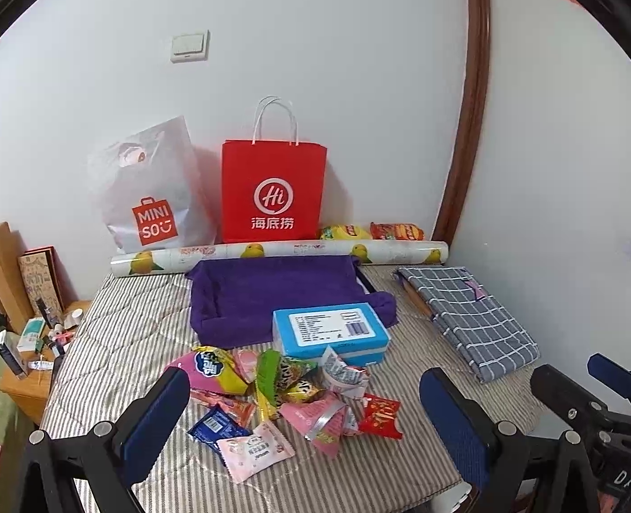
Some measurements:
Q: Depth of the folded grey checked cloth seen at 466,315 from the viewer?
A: From where the picture was taken, the folded grey checked cloth seen at 466,315 is about 19.8 inches away.
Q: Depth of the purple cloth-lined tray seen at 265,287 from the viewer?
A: From where the picture was taken, the purple cloth-lined tray seen at 265,287 is about 21.4 inches away.
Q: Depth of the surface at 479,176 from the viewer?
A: From where the picture was taken, the surface at 479,176 is about 28.6 inches away.
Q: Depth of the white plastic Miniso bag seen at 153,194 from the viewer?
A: From where the picture was taken, the white plastic Miniso bag seen at 153,194 is about 18.9 inches away.
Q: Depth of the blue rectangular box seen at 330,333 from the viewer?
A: From where the picture was taken, the blue rectangular box seen at 330,333 is about 14.4 inches away.
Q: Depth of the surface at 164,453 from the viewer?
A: From where the picture was taken, the surface at 164,453 is about 8.6 inches away.
